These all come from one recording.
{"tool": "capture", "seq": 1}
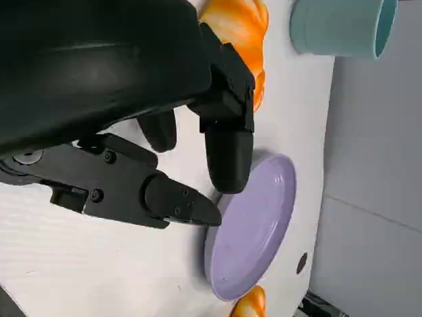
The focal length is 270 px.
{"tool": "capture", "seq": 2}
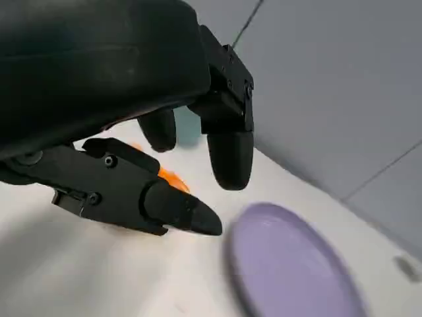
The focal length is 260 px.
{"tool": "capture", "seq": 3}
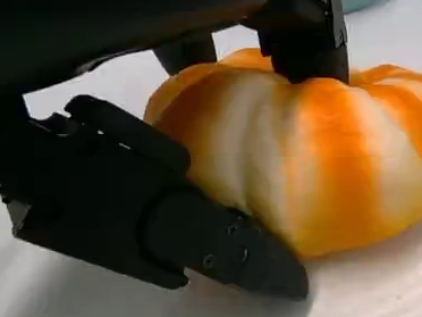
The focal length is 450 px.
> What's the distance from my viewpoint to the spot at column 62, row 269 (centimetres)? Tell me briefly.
Close to 17.4 cm.
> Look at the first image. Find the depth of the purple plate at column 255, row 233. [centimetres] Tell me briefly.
38.4 cm.
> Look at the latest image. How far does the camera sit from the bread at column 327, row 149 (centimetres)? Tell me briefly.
It's roughly 11.2 cm from the lens.
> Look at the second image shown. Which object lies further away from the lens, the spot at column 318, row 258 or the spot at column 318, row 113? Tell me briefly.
The spot at column 318, row 113 is the farther one.
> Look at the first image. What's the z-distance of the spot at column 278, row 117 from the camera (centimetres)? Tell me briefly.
Its depth is about 34.9 cm.
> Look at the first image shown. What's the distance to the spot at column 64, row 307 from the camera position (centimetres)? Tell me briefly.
Approximately 18.8 cm.
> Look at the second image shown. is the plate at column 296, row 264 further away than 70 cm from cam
No
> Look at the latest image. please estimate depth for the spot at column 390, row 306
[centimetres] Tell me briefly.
12.3 cm from the camera.
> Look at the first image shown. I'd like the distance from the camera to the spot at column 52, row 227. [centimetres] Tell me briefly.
16.7 cm from the camera.
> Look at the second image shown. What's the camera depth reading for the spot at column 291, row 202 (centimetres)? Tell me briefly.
I'd say 45.4 cm.
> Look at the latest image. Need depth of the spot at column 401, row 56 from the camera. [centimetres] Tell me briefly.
It's roughly 20.3 cm from the lens.
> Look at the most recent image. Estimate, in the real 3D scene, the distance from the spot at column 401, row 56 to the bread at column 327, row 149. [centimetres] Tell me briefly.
It's about 12.0 cm.
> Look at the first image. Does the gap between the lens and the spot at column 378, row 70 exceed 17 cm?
Yes
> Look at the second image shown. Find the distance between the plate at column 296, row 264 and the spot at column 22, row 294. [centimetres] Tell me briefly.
Around 29.6 cm, point to point.
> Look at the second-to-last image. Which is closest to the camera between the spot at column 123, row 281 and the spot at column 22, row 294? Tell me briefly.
The spot at column 22, row 294, by the look of it.
